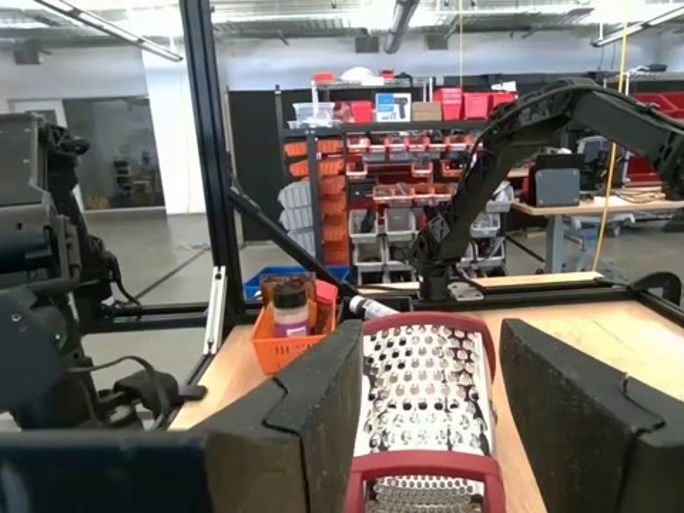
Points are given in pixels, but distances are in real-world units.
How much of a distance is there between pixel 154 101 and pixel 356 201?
12.187ft

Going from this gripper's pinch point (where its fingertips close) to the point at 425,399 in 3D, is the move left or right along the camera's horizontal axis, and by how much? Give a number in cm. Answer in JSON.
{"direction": "right", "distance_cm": 5.0}

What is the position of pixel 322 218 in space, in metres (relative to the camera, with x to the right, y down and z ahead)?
(-0.116, -0.245, 3.022)

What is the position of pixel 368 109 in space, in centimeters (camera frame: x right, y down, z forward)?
(15.4, -82.8, 258.2)

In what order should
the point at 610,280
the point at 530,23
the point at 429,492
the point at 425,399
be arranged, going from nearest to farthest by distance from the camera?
the point at 429,492 < the point at 425,399 < the point at 610,280 < the point at 530,23

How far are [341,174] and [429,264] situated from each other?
2.093 meters

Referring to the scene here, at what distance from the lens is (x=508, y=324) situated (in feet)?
0.323

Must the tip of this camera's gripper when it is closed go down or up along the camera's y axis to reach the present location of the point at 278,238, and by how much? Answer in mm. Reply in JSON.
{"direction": "up", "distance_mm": 50}

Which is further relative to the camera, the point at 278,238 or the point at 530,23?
the point at 530,23

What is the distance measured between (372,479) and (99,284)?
69.7cm

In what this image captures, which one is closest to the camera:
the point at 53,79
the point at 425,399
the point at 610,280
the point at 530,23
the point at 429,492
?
the point at 429,492

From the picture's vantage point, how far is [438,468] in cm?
31.4

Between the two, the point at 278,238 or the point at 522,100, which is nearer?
the point at 522,100

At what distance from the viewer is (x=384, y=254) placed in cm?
260.2

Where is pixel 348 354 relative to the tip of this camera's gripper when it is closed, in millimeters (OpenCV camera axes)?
(-20, -1, -24)

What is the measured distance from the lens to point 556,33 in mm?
4756

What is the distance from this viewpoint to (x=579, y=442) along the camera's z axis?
0.219 feet

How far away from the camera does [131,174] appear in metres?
5.442

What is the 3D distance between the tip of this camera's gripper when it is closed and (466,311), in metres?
0.743

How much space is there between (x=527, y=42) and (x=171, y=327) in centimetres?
517.8

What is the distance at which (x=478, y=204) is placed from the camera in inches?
26.03

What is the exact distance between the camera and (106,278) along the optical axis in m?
0.856

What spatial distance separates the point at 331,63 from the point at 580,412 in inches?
210.48

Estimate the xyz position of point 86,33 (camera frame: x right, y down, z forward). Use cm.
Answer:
(-273.4, -240.0, 519.6)

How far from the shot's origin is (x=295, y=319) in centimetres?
64.5

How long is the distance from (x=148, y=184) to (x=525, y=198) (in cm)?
441.2

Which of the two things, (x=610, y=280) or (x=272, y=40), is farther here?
(x=272, y=40)
